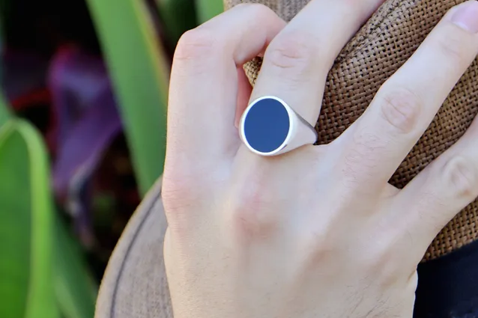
Input: Can I get the width of the silver ring located at <274, 127>? Give it in cm. No need to be exact.
Output: 2 cm
